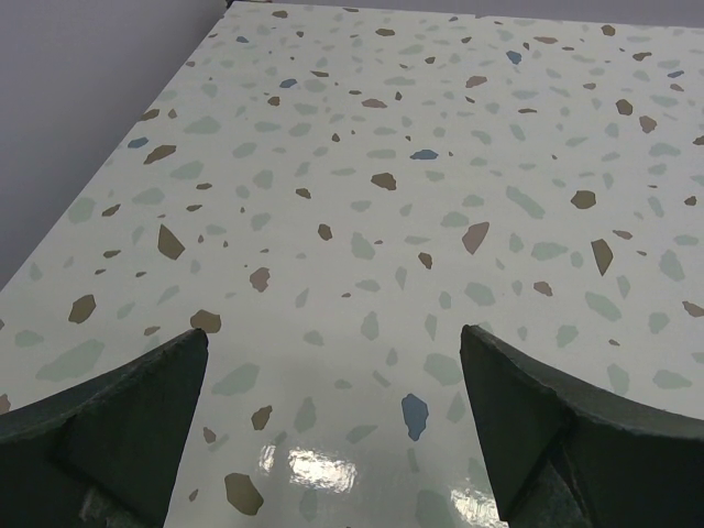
[request] For pixel (480,47) and pixel (450,365), whose distance to the camera is larger? Reply in plain English.
[reply] Pixel (480,47), it's more distant.
[request] Tell me the distance between pixel (328,389) and pixel (450,365). Reply in plain English.
[reply] Just about 0.063 m.
[request] Length of the straight line joining pixel (216,393) and pixel (543,125)? Reply in plain English.
[reply] 0.290 m
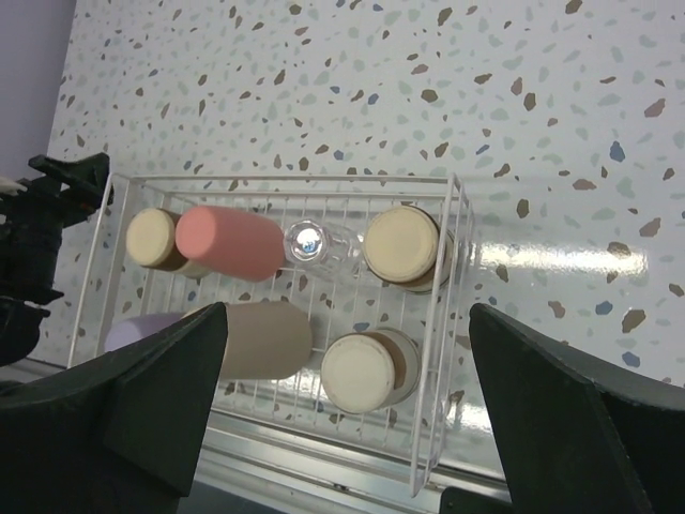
[request] For pixel (359,16) and pixel (557,196), whose distance to the camera is larger? Reply in plain English.
[reply] Pixel (359,16), it's more distant.
[request] Tell me the distance between pixel (599,382) and pixel (557,196). Reply in plain English.
[reply] Just about 0.401 m.
[request] Length of the straight line joining pixel (359,16) and pixel (497,86)? Reply in plain English.
[reply] 0.214 m
